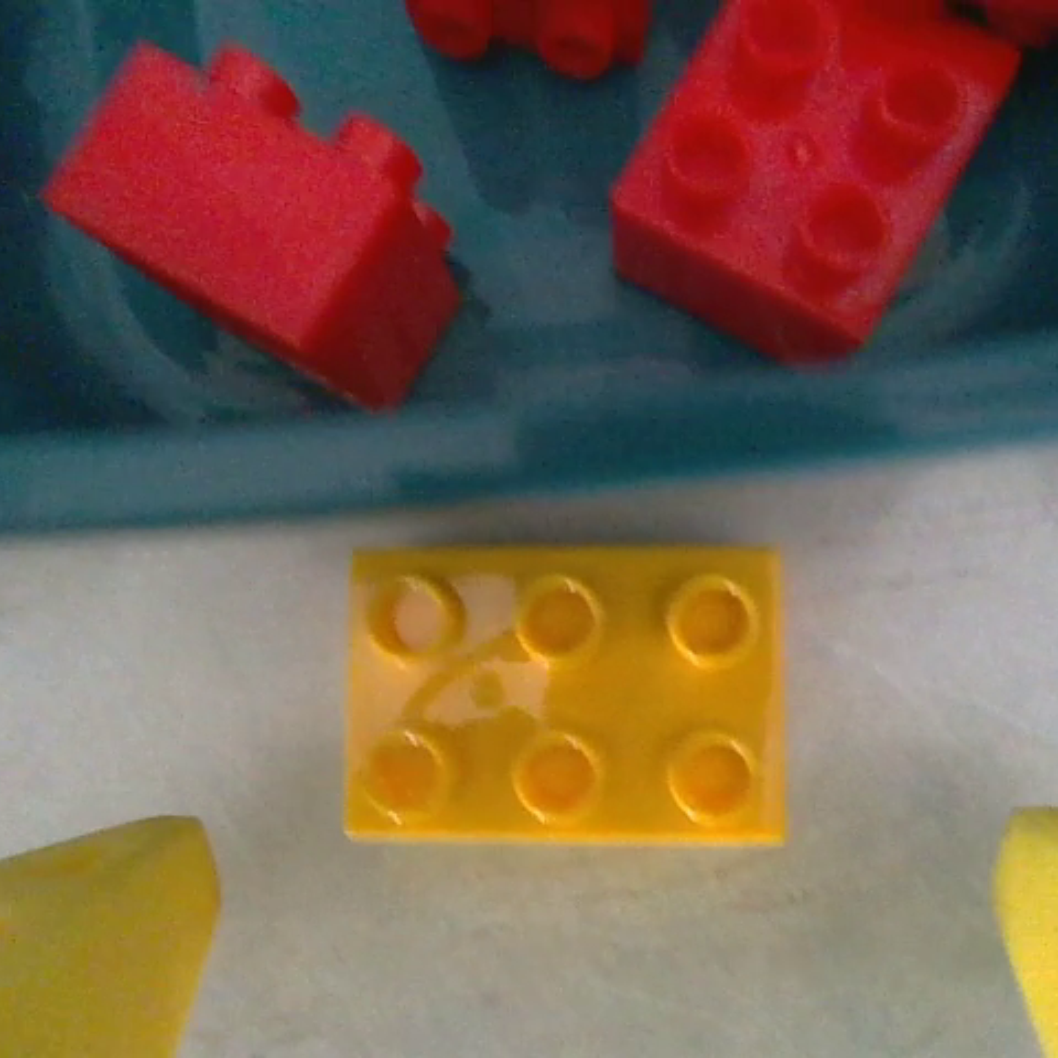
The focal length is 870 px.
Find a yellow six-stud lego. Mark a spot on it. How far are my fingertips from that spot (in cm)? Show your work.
Where the fingertips would meet: at (603, 858), depth: about 9.3 cm
Yellow six-stud lego: at (567, 695), depth: about 9.2 cm
Forward = object depth - fingertip depth = 9.2 - 9.3 = -0.1 cm
Right of the fingertips: about -0.4 cm
Down from the fingertips: about -1.8 cm
Total distance = sqrt(forward^2 + right^2 + down^2) = sqrt((-0.1)^2 + (-0.4)^2 + (-1.8)^2) = 1.8 cm
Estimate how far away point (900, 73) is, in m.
0.092
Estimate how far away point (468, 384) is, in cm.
11.1
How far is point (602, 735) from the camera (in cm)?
9.2
